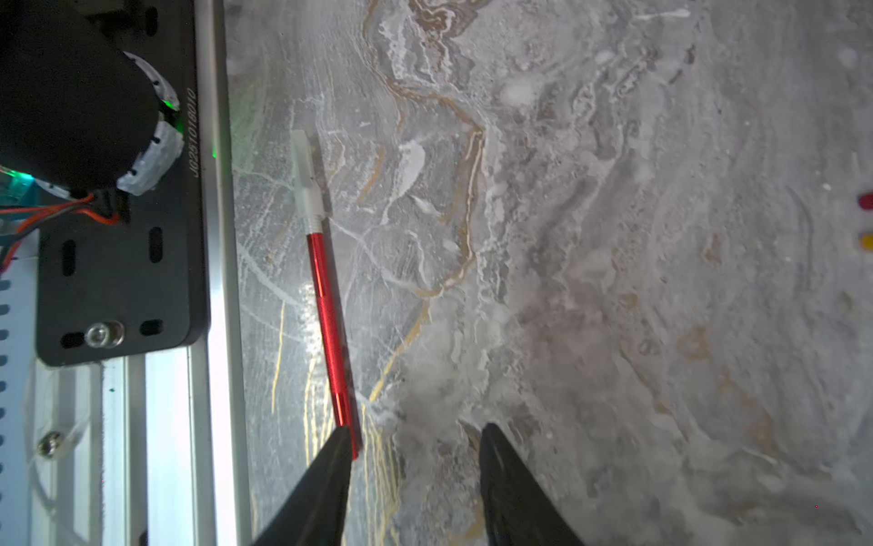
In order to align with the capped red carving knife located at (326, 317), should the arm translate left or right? left
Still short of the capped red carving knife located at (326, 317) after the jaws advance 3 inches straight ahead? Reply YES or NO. NO
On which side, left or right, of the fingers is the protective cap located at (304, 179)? left
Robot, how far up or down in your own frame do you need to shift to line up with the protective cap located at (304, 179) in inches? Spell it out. two inches up
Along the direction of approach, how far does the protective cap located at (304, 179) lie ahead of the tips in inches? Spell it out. three inches
